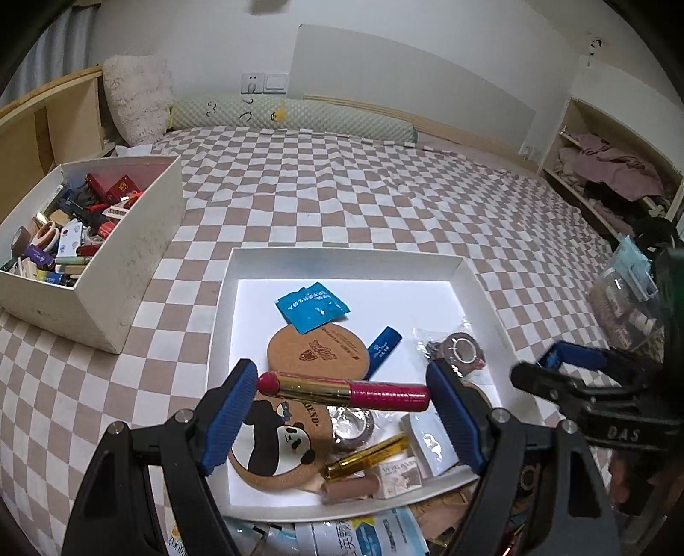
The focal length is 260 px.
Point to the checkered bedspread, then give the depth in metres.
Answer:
[364, 192], 0.503 metres

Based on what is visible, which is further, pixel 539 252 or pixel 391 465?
pixel 539 252

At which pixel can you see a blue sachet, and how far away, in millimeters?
(311, 306), 293 millimeters

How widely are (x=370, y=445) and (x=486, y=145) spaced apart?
4.423ft

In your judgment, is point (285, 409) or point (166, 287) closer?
point (285, 409)

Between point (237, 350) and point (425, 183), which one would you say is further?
point (425, 183)

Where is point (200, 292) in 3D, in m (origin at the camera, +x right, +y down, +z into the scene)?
(-0.172, -0.001, 0.294)

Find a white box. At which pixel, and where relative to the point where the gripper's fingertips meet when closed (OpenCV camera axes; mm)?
(128, 278), offset (-236, -51, 93)

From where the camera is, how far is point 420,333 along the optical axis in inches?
12.02

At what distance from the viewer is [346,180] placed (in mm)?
529

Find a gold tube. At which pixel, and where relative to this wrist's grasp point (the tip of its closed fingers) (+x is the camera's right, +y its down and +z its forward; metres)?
(367, 455), offset (0.023, 0.097, 0.052)

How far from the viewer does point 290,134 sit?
686 millimetres

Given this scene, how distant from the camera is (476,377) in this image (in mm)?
274

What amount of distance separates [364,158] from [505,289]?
1.615 feet

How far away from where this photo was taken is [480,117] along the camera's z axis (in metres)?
0.871

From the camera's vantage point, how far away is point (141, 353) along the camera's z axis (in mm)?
223

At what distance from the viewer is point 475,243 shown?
469mm

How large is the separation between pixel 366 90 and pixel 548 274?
2.866ft

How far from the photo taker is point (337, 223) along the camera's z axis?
1.374ft

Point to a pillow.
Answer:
(132,102)

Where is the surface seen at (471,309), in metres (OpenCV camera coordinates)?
(0.182, 0.022, 0.328)

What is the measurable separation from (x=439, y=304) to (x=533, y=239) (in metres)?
0.466

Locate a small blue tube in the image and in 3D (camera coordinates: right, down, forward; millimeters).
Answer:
[384, 349], at (48, 60, 271)
